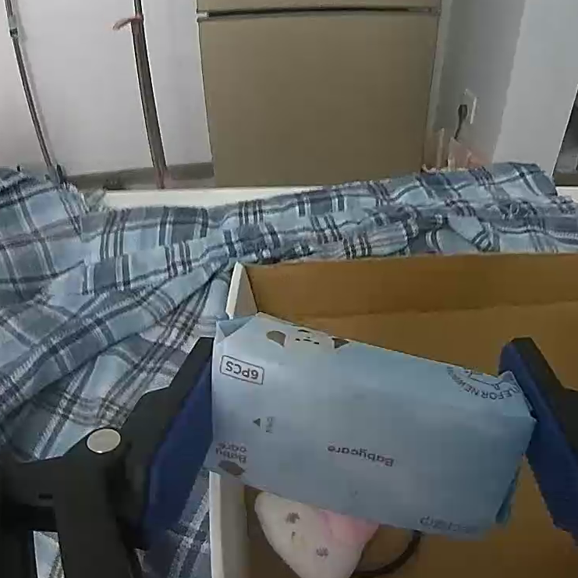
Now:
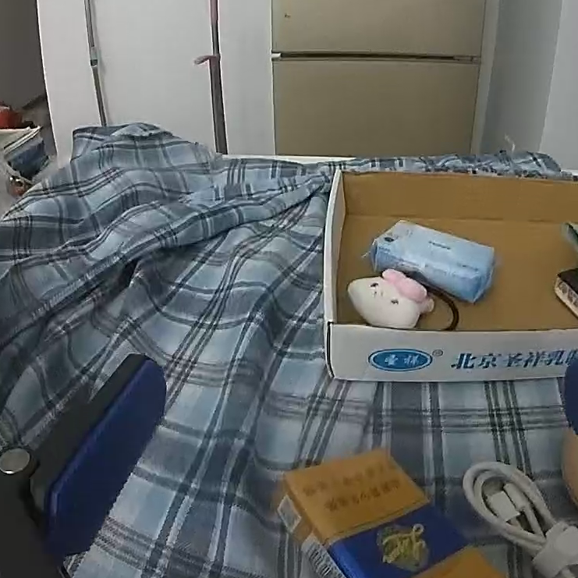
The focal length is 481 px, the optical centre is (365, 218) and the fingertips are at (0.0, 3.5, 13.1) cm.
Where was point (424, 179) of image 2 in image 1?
[369, 267]
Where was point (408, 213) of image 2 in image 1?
[346, 308]
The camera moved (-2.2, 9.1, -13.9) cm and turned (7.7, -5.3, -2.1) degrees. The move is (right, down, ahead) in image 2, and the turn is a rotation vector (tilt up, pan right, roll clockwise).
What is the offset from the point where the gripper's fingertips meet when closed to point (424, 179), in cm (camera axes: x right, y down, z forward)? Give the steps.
In image 1: (369, 267)
Lens distortion: small
Corrected for the turn = (369, 267) rotated by (-7.7, 5.3, 2.1) degrees = (411, 335)
Shift in y = 335 - 179 = 156 px
Pixels from centre = 335 - 218 = 117 px
Depth = (focal length * move down - pixels from centre * move ahead) / shift = (481 * 9.1 - 117 * (-13.9)) / 156 = (4377.1 - (-1626.3)) / 156 = 6003.4 / 156 = 38.5 cm
Right of the camera = (x - centre x) * depth / focal length = (424 - 365) * 38.5 / 481 = 4.7 cm
Down from the camera = (y - centre y) * depth / focal length = (179 - 218) * 38.5 / 481 = -3.1 cm
Offset = (right, down, depth) - fingertips = (4.7, -3.1, 38.5) - (0.0, 3.5, 13.1) = (4.7, -6.6, 25.4) cm
Would the fingertips close on that exact spot? no
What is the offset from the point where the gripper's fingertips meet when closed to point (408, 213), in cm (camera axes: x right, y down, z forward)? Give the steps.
In image 1: (346, 308)
Lens distortion: small
Corrected for the turn = (346, 308) rotated by (-7.7, 5.3, 2.1) degrees = (386, 377)
Shift in y = 377 - 213 = 164 px
Pixels from centre = 377 - 218 = 159 px
Depth = (focal length * move down - pixels from centre * move ahead) / shift = (481 * 9.1 - 159 * (-13.9)) / 164 = (4377.1 - (-2210.1)) / 164 = 6587.2 / 164 = 40.2 cm
Right of the camera = (x - centre x) * depth / focal length = (408 - 365) * 40.2 / 481 = 3.6 cm
Down from the camera = (y - centre y) * depth / focal length = (213 - 218) * 40.2 / 481 = -0.4 cm
Offset = (right, down, depth) - fingertips = (3.6, -0.4, 40.2) - (0.0, 3.5, 13.1) = (3.6, -3.9, 27.1) cm
Would the fingertips close on that exact spot? no
